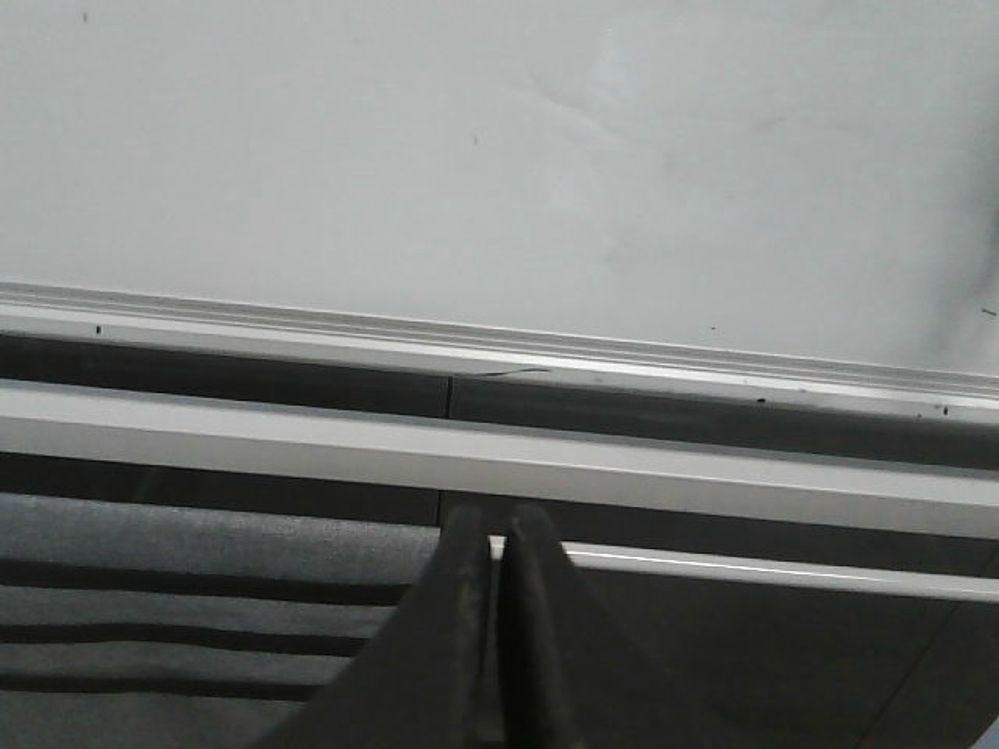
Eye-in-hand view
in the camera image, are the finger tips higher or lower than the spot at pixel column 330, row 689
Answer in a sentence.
In the camera image, the finger tips appear higher than the spot at pixel column 330, row 689.
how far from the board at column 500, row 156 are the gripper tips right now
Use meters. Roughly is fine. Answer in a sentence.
From the fingertips, the distance to the board at column 500, row 156 comes to 0.14 m.
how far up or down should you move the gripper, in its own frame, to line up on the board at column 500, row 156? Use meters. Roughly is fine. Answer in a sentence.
For the arm to point straight at the board at column 500, row 156, its up/down shift in the gripper's own frame is 0.04 m up.
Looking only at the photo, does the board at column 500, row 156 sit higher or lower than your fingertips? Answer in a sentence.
In the photo, the board at column 500, row 156 appears higher than the fingertips.
